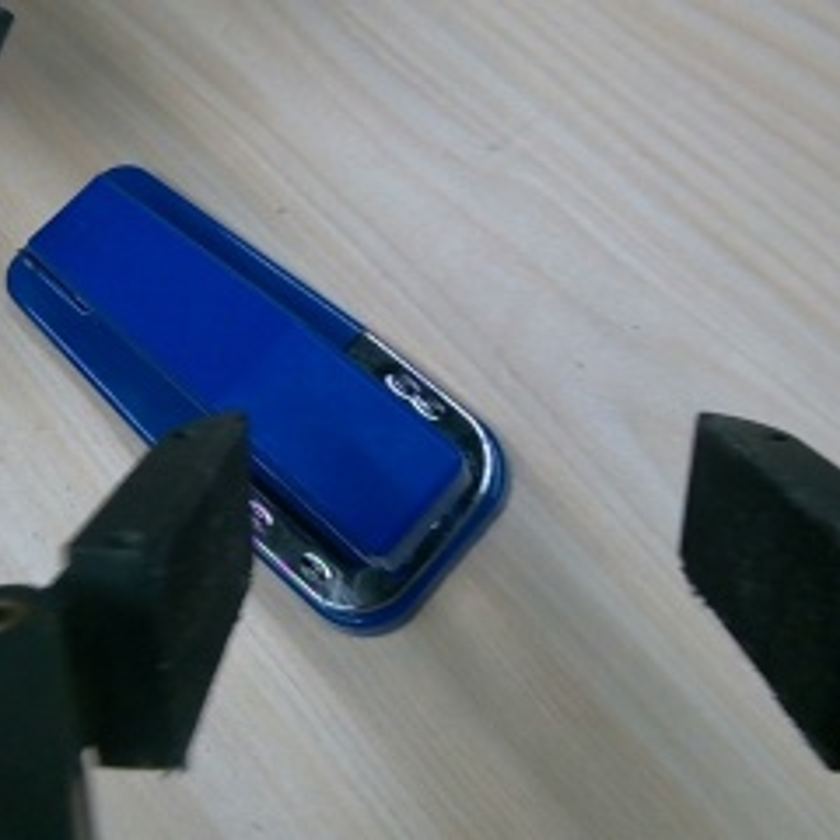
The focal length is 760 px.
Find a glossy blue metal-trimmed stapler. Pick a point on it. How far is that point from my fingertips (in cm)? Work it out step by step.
Where the fingertips would meet: pixel (464, 463), depth: about 11.2 cm
Glossy blue metal-trimmed stapler: pixel (250, 386), depth: about 17.1 cm
Forward = object depth - fingertip depth = 17.1 - 11.2 = 5.9 cm
Right of the fingertips: about -4.3 cm
Down from the fingertips: about -1.4 cm
Distance = sqrt(forward^2 + right^2 + down^2) = sqrt(5.9^2 + (-4.3)^2 + (-1.4)^2) = 7.4 cm
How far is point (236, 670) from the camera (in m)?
0.17
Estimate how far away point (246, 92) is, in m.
0.22
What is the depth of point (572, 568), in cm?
17.6
